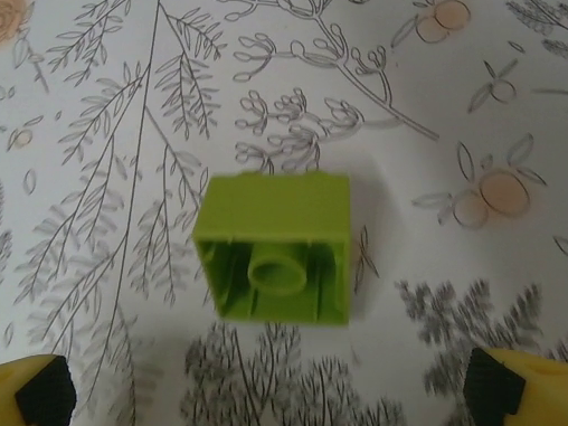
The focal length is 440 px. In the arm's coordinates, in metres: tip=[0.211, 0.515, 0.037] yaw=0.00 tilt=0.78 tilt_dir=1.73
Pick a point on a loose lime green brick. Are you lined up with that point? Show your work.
Loose lime green brick: at (280, 246)
Where the gripper would land if lowered straight down: (280, 370)
Error right in the image ≈ 0.005 m
Error up in the image ≈ 0.025 m
Image right, in the arm's axes = (cos(yaw), sin(yaw)) = (cos(0.00), sin(0.00)) = (1.000, 0.000)
Image up, in the arm's axes = (-sin(yaw), cos(yaw)) = (0.000, 1.000)
Move = error right × image right + error up × image up = 0.005 × (1.000, 0.000) + 0.025 × (0.000, 1.000) = (0.005, 0.025) m
New position = tip + move = (0.211, 0.515) + (0.005, 0.025) = (0.216, 0.540) m
Distance to move = √(0.005² + 0.025²) = 0.025 m
Lined up (within 0.02 m)? 0.025 ≥ 0.02, so no
